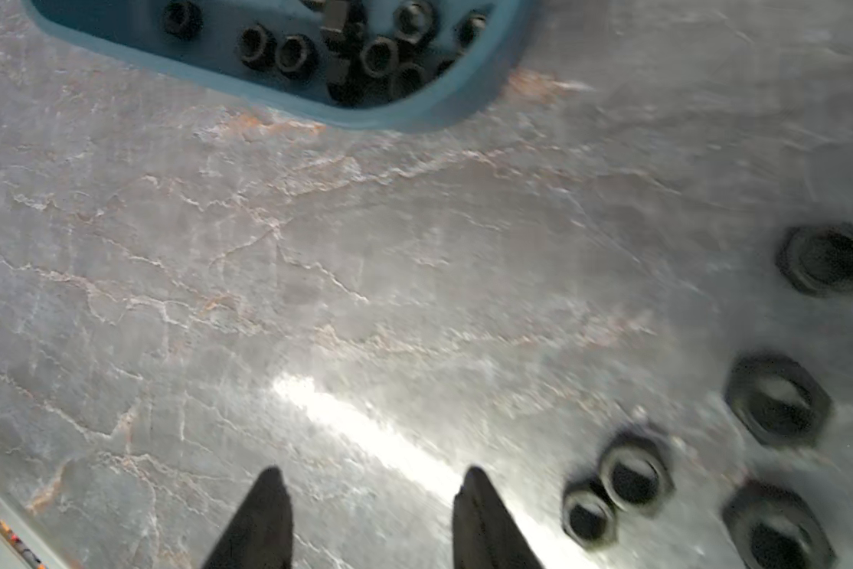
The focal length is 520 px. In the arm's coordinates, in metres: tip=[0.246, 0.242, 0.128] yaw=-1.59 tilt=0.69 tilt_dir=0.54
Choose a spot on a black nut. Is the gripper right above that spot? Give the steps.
Black nut: pixel (779, 537)
Going straight down, the gripper lands at: (486, 384)
Gap right in the image ≈ 0.089 m
Gap up in the image ≈ -0.033 m
Image right, in the arm's axes = (cos(yaw), sin(yaw)) = (cos(-1.59), sin(-1.59)) = (-0.019, -1.000)
Image up, in the arm's axes = (-sin(yaw), cos(yaw)) = (1.000, -0.019)
Move = gap right × image right + gap up × image up = 0.089 × (-0.019, -1.000) + (-0.033) × (1.000, -0.019) = (-0.035, -0.088) m
Goal = tip + move = (0.246, 0.242) + (-0.035, -0.088) = (0.211, 0.154) m
Length of the move = √((-0.035)² + (-0.088)²) = 0.095 m
Lined up (within 0.02 m)? 0.095 ≥ 0.02, so no
